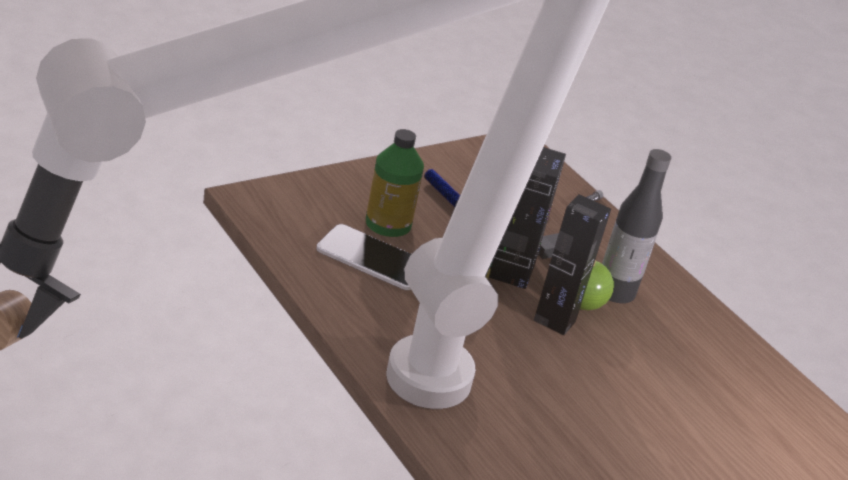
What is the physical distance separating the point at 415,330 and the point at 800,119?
10.097ft

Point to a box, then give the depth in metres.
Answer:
[571, 264], 1.684 metres

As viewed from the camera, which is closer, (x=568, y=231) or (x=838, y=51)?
(x=568, y=231)

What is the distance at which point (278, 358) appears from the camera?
9.589 feet

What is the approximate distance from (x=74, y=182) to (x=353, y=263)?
610mm

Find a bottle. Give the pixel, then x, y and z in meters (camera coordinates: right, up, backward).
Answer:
[636, 229], at (0.288, 0.014, -1.751)

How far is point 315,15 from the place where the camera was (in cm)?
122.4

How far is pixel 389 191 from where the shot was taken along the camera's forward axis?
1.81m

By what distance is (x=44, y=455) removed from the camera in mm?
2573

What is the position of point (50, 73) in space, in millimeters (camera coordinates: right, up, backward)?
(-344, 153, -1191)

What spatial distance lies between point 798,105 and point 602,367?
2.96 metres

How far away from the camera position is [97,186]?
131.13 inches

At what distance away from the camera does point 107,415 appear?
2690 mm

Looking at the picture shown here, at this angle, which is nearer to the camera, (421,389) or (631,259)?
(421,389)

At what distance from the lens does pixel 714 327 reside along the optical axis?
1818 millimetres

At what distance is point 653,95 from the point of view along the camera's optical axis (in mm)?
4279

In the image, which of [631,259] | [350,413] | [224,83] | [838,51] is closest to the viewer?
[224,83]

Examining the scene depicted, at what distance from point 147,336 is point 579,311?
1.40 metres

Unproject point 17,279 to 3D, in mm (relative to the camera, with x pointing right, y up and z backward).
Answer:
(-939, -91, -2985)
